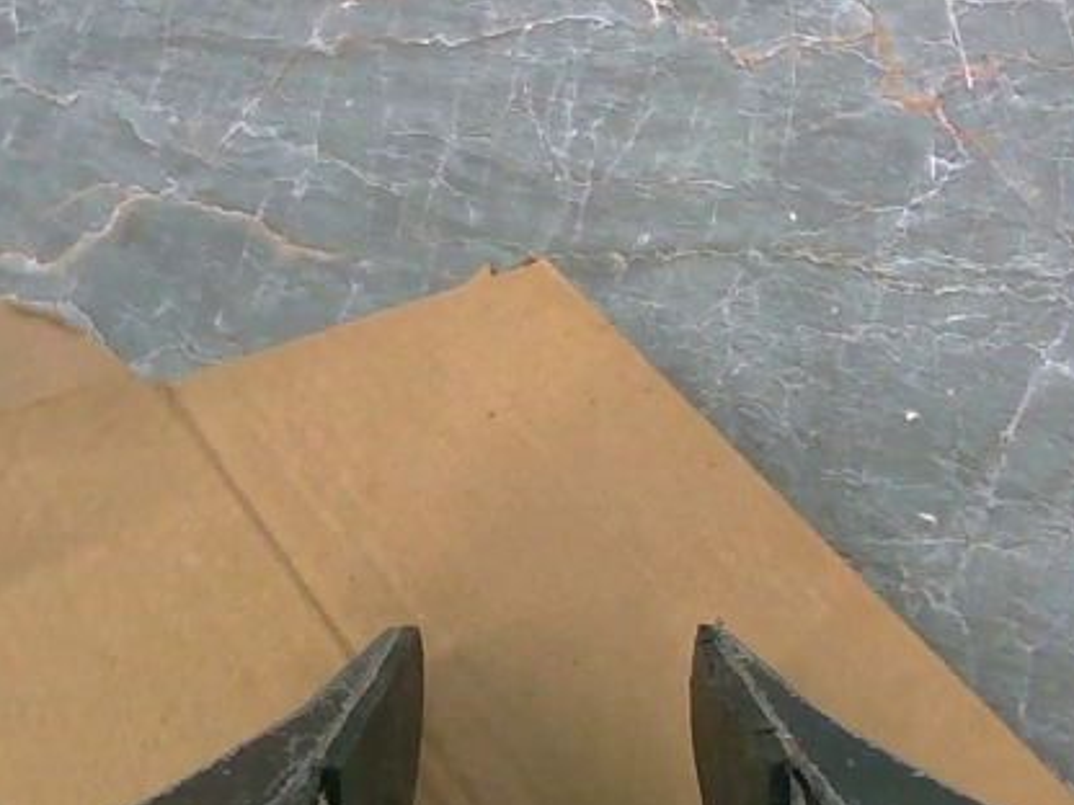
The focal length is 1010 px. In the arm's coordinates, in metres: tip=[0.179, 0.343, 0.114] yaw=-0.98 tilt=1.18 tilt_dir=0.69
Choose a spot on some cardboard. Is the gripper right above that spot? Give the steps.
Cardboard: pixel (122, 568)
Spot straight below the gripper: (572, 668)
Offset right in the image ≈ -0.065 m
Offset up in the image ≈ 0.015 m
Image right, in the arm's axes = (cos(yaw), sin(yaw)) = (cos(-0.98), sin(-0.98)) = (0.557, -0.830)
Image up, in the arm's axes = (-sin(yaw), cos(yaw)) = (0.830, 0.557)
Move = offset right × image right + offset up × image up = -0.065 × (0.557, -0.830) + 0.015 × (0.830, 0.557) = (-0.024, 0.062) m
Goal = tip + move = (0.179, 0.343) + (-0.024, 0.062) = (0.155, 0.405) m
Distance to move = √((-0.024)² + 0.062²) = 0.066 m
Lined up (within 0.02 m)? 0.066 ≥ 0.02, so no
